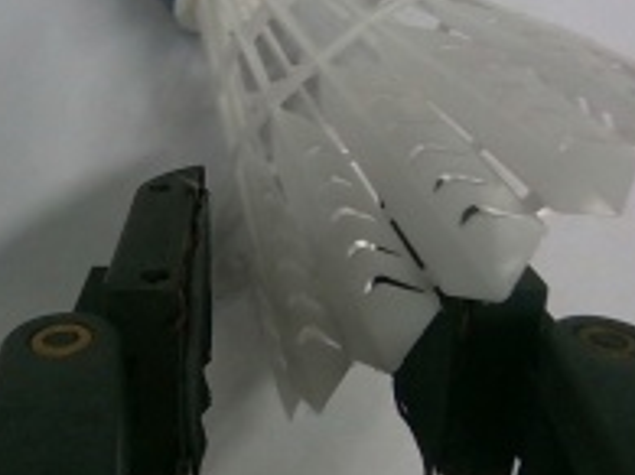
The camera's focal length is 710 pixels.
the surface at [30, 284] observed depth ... 10.5 cm
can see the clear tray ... N
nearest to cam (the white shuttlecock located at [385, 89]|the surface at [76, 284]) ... The white shuttlecock located at [385, 89]
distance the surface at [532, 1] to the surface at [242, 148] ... 7.9 cm
